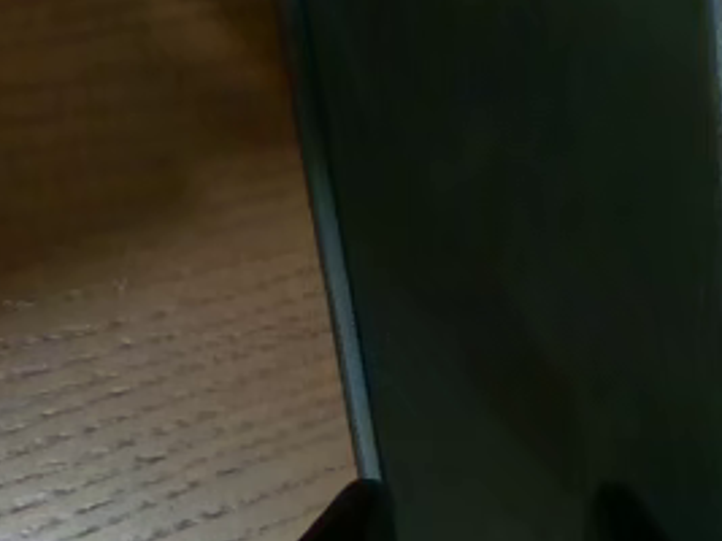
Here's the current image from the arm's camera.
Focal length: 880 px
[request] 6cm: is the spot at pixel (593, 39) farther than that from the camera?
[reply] yes
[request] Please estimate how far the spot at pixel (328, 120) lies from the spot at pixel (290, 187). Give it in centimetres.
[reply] ~1.3cm
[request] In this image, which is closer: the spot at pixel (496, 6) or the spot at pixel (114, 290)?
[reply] the spot at pixel (496, 6)
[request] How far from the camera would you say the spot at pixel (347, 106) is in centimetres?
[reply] ~12.8cm
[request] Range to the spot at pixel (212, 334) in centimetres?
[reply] ~14.0cm
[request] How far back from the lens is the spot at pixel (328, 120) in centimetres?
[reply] ~13.6cm
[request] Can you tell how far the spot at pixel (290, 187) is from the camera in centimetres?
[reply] ~14.2cm
